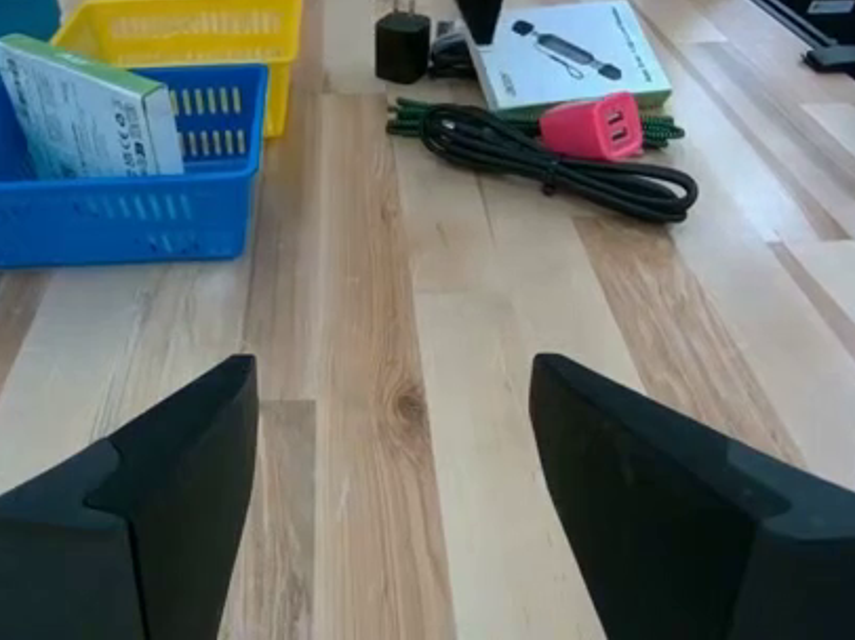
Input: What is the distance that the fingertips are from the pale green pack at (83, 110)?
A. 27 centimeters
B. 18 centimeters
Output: A
